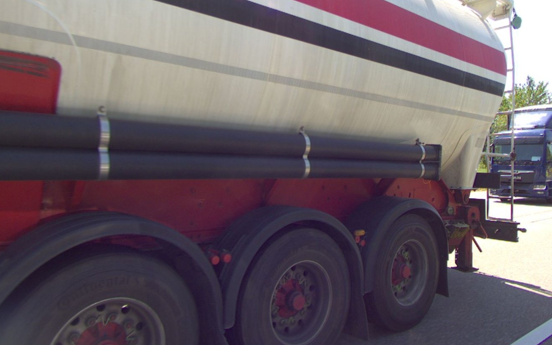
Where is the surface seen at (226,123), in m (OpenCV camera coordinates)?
(-0.34, -0.33, 2.90)

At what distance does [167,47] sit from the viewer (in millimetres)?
2307

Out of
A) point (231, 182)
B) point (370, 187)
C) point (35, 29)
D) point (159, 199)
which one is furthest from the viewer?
point (370, 187)

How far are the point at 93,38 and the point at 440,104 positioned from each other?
3.26 m

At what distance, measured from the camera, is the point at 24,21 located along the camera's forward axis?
1.90m

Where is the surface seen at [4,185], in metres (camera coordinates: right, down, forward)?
(-1.47, 0.06, 2.35)

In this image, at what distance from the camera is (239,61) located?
254cm

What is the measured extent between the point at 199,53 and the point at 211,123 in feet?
1.58

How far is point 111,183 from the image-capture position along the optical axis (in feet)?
8.32

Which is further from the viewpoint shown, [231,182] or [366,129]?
[366,129]

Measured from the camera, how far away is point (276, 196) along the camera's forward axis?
137 inches

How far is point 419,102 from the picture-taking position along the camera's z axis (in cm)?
390

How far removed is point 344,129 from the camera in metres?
3.55

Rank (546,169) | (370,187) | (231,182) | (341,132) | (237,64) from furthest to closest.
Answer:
1. (546,169)
2. (370,187)
3. (341,132)
4. (231,182)
5. (237,64)

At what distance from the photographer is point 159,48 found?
7.46ft

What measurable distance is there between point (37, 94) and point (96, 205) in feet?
2.43

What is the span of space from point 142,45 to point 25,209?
43.5 inches

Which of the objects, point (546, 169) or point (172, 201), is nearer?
point (172, 201)

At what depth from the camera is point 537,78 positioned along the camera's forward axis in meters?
42.4

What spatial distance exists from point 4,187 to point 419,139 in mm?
3546

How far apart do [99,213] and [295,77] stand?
1.50 meters

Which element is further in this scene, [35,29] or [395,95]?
[395,95]

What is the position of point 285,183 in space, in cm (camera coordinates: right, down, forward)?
(8, 9, 352)
